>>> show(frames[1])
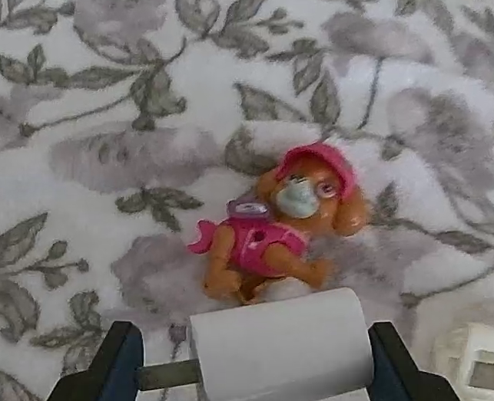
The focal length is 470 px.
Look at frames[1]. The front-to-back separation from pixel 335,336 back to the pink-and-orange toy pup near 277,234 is 3.2 inches.
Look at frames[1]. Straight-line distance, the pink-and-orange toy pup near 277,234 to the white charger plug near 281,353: 3.4 inches.
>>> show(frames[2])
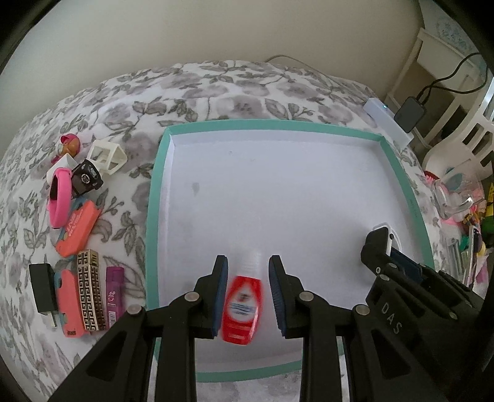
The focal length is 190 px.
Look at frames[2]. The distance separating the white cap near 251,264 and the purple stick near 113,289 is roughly 4.9 inches.
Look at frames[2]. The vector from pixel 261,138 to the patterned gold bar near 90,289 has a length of 9.5 inches.
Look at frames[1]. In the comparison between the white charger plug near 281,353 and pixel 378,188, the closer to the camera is the white charger plug near 281,353.
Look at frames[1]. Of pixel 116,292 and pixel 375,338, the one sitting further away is pixel 116,292.
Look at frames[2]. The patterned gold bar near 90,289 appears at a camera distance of 4.7 inches.
